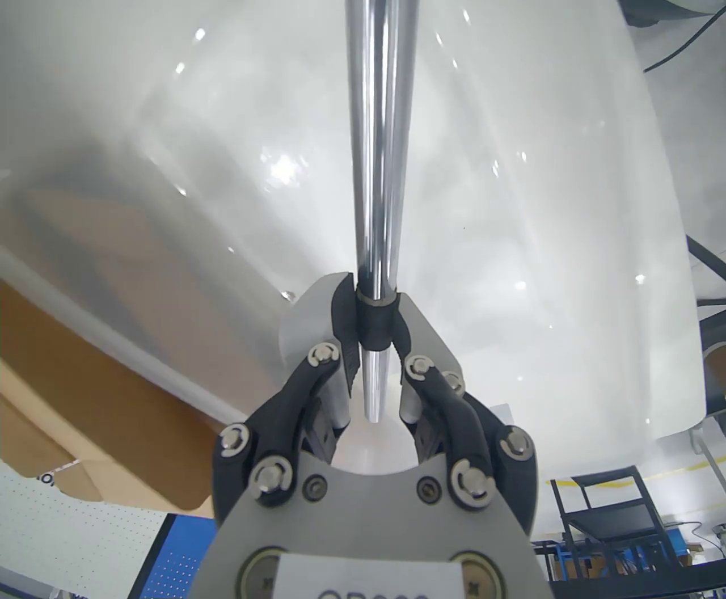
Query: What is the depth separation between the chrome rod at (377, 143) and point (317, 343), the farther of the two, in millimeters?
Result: 26 millimetres.
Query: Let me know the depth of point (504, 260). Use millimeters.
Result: 199 millimetres.
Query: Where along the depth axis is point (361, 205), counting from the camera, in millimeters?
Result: 90 millimetres.
